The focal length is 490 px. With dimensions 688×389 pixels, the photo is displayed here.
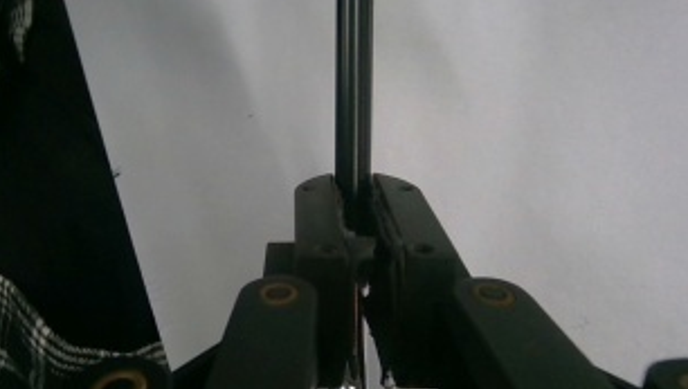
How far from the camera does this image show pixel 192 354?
182 millimetres

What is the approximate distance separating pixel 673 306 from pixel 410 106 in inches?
4.22

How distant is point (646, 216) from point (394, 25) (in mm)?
108

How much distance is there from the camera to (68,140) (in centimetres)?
25.0

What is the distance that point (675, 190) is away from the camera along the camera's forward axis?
0.547 ft

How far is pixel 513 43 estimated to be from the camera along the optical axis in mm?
179

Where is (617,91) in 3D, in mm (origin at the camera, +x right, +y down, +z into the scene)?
(92, -35, 173)

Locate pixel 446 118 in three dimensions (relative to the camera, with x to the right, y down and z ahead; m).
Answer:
(0.036, -0.027, 0.179)

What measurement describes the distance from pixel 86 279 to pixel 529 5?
0.698ft

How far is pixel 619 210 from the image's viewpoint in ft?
0.552

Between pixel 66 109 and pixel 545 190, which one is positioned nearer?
pixel 545 190

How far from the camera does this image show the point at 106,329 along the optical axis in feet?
0.657

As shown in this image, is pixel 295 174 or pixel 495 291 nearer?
pixel 495 291

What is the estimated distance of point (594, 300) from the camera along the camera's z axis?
0.166 metres

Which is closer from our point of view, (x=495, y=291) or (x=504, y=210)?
(x=495, y=291)

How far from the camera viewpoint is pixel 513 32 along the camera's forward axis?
0.179 meters

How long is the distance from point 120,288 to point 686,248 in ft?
0.704

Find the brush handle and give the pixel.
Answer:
[349, 61]
